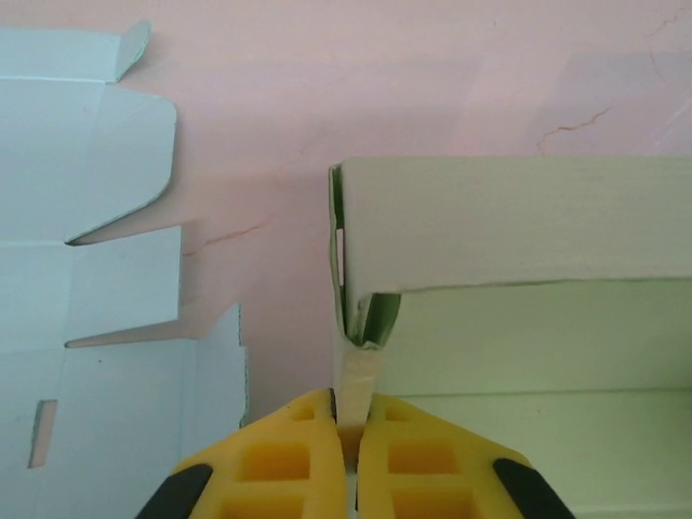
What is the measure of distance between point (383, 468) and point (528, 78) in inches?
10.92

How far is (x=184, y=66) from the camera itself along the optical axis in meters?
0.23

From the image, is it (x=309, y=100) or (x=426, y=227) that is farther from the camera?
(x=309, y=100)

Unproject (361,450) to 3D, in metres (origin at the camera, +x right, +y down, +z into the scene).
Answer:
(0.002, 0.030, 0.067)

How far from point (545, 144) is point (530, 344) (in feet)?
0.51

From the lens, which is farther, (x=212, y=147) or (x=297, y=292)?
(x=212, y=147)

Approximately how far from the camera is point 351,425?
2.97 inches

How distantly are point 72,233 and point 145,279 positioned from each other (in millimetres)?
37

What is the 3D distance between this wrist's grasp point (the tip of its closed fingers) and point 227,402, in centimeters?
6.9

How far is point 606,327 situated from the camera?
126mm

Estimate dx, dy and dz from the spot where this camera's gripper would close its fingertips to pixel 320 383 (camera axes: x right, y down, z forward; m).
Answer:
(-0.011, 0.010, 0.061)

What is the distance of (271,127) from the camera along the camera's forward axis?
216mm

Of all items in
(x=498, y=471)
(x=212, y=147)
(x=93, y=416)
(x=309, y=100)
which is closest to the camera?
(x=498, y=471)

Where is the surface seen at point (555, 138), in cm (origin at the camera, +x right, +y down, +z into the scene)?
(12.0, -6.9, 24.3)

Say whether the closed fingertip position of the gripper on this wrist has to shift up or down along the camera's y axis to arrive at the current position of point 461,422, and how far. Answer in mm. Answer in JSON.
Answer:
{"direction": "down", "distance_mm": 22}

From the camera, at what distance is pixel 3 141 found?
0.19 m

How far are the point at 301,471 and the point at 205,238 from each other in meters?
0.13

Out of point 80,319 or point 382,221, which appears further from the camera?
point 80,319

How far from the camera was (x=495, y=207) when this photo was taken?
0.07m

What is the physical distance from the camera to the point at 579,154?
0.786ft

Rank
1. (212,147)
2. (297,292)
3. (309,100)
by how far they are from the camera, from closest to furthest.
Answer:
1. (297,292)
2. (212,147)
3. (309,100)

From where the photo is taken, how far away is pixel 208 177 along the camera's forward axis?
0.19m

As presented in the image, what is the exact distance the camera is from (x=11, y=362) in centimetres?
14.2

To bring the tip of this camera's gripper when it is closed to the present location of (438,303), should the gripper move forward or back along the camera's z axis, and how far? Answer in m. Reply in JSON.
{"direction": "forward", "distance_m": 0.018}

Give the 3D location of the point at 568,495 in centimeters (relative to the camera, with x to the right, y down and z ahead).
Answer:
(7.3, 7.8, 13.9)

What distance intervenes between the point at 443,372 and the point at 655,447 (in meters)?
0.08

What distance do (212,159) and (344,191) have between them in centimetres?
14.1
